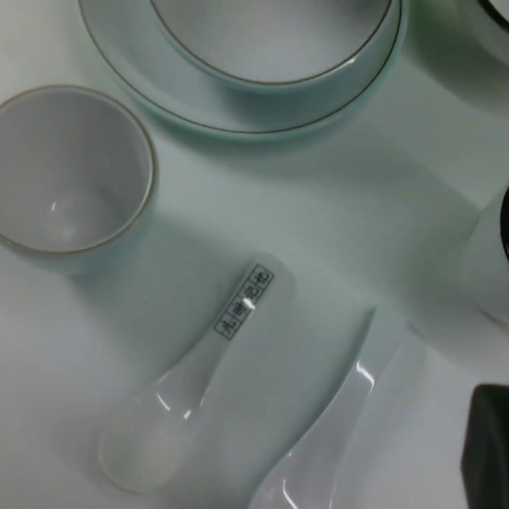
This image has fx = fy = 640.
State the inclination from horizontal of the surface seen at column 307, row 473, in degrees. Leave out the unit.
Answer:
9
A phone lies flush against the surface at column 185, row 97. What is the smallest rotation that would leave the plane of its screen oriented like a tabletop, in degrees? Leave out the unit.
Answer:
8
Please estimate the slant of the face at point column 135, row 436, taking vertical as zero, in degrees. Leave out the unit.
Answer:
85
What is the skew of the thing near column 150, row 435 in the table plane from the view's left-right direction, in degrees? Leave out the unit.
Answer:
55
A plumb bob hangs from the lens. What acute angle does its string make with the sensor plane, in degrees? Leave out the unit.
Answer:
73
